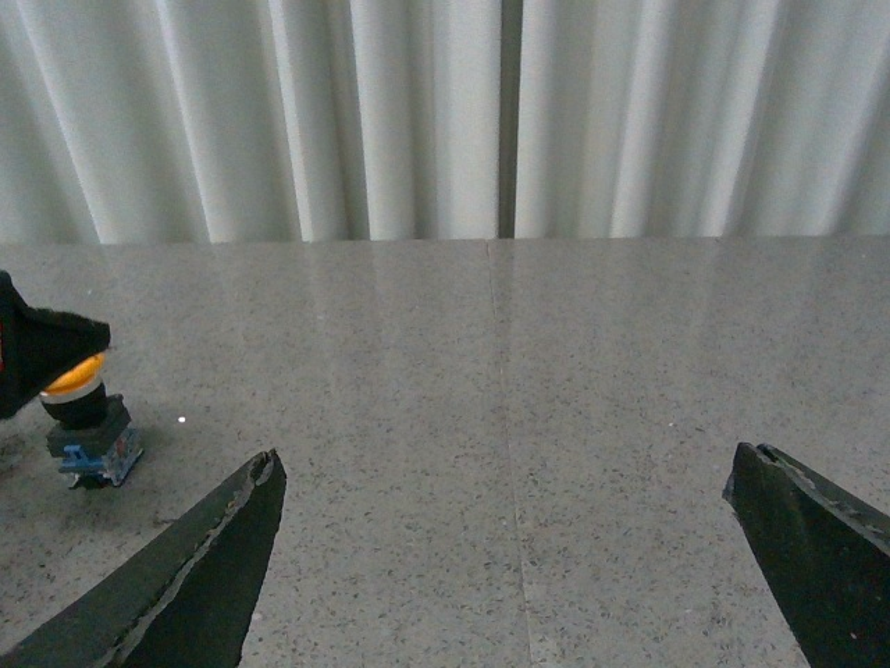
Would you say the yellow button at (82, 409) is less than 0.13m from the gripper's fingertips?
no
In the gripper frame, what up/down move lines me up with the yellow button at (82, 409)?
0.106m down
